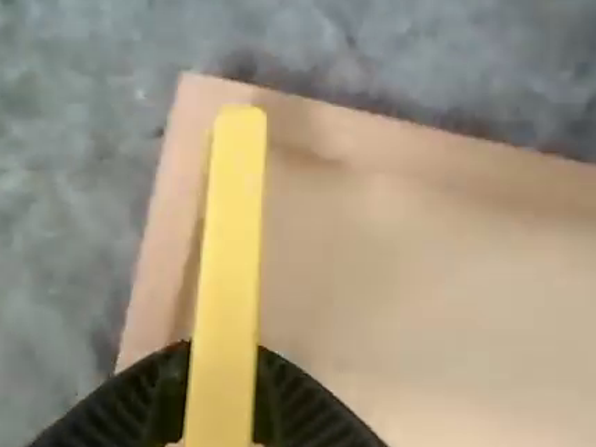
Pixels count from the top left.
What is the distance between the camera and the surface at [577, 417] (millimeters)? approximately 125 mm
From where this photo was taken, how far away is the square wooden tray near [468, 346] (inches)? approximately 4.9 in
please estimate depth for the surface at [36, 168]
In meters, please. approximately 0.132 m
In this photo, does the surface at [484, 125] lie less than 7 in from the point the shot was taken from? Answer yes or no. yes
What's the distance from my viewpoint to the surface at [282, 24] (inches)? approximately 4.9 in
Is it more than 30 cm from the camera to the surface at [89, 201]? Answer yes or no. no
